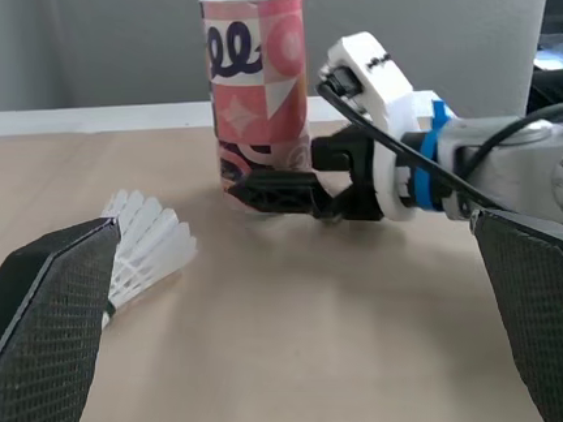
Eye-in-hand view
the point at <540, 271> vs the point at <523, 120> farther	the point at <523, 120>
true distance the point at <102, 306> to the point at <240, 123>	251 millimetres
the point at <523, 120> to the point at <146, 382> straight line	228 millimetres
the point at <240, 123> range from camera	333 millimetres
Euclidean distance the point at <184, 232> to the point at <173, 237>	8 millimetres
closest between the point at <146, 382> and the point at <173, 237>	the point at <146, 382>
